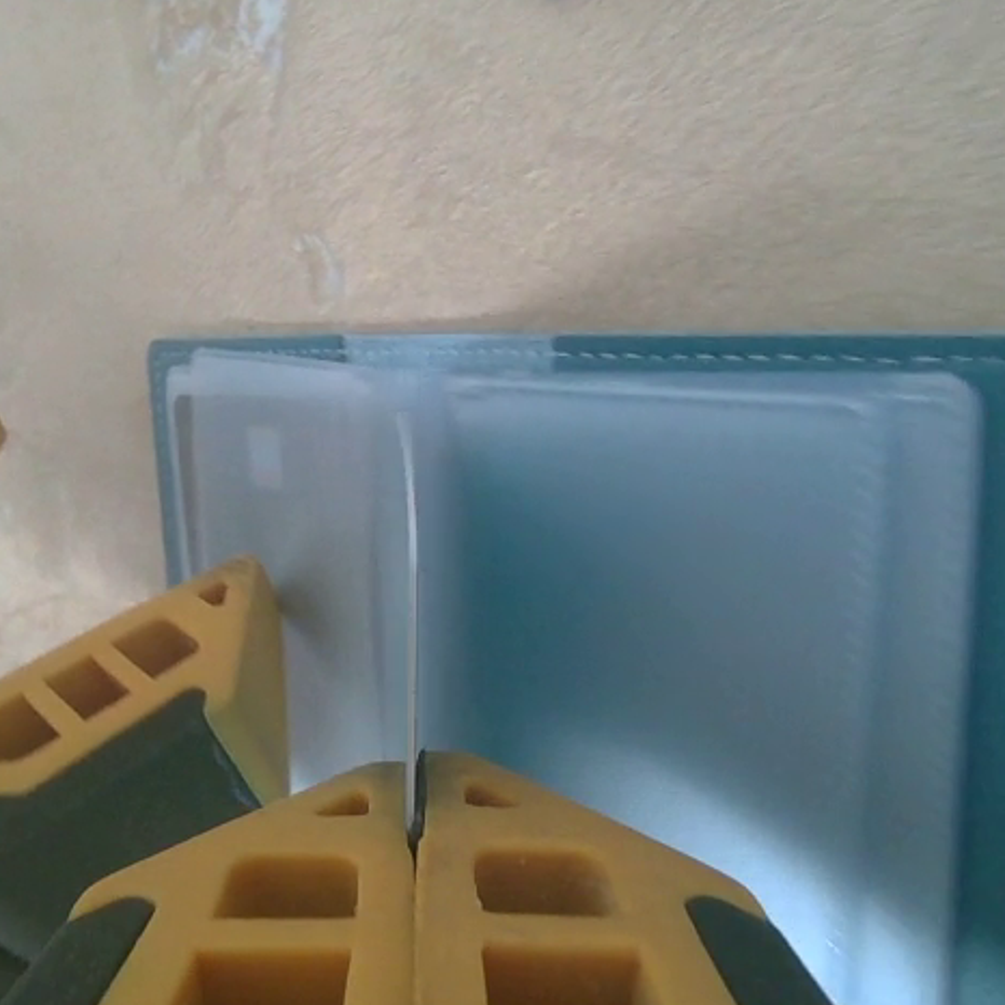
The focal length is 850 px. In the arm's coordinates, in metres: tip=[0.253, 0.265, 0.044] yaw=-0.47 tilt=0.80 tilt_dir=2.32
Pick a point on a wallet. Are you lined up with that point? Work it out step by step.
Wallet: at (762, 594)
Spot straight below the gripper: (582, 705)
Offset right in the image ~ 0.024 m
Offset up in the image ~ 0.021 m
Image right, in the arm's axes = (cos(yaw), sin(yaw)) = (cos(-0.47), sin(-0.47)) = (0.892, -0.453)
Image up, in the arm's axes = (-sin(yaw), cos(yaw)) = (0.453, 0.892)
Move = offset right * image right + offset up * image up = 0.024 * (0.892, -0.453) + 0.021 * (0.453, 0.892) = (0.031, 0.008) m
New position = tip + move = (0.253, 0.265) + (0.031, 0.008) = (0.284, 0.273) m
Distance to move = sqrt(0.031**2 + 0.008**2) = 0.032 m
Lined up (within 0.02 m)? 0.032 >= 0.02, so no
